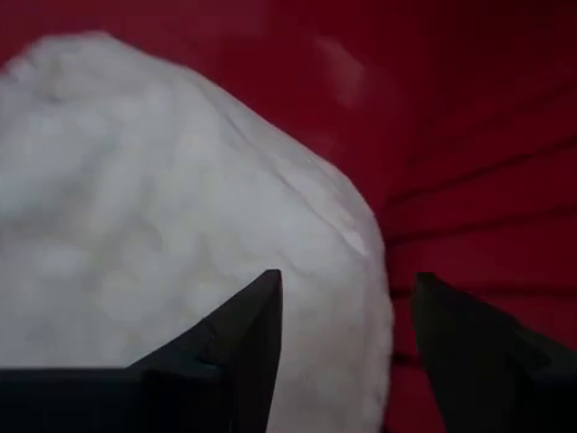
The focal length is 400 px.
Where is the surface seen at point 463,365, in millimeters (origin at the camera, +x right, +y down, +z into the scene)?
(35, 30, 76)

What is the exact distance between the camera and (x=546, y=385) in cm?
5.2

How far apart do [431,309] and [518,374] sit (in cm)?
3.2

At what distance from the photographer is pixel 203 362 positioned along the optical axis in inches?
2.40

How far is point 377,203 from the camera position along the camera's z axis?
0.26 m

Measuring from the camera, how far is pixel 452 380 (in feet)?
0.27

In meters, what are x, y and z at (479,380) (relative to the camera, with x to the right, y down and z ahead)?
(0.035, 0.030, 0.070)

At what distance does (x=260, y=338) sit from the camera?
77 millimetres

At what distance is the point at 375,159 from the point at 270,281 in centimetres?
19.1

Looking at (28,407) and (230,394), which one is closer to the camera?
(28,407)

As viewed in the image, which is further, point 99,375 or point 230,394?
point 230,394

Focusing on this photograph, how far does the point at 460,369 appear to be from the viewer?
7.7 cm

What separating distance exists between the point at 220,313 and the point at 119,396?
0.146ft

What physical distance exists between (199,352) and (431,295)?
0.175 feet

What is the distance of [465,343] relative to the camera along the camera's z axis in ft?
0.24

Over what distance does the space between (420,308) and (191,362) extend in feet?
0.20

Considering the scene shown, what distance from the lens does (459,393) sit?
0.08 meters

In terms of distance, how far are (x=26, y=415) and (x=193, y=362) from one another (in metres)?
0.03

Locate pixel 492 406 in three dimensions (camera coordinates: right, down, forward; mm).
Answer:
(35, 33, 66)

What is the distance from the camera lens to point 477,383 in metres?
0.07
